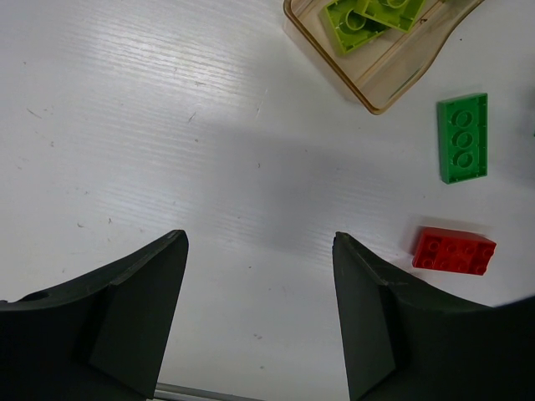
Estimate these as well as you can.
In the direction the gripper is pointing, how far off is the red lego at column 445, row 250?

6.1 centimetres

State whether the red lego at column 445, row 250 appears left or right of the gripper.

right

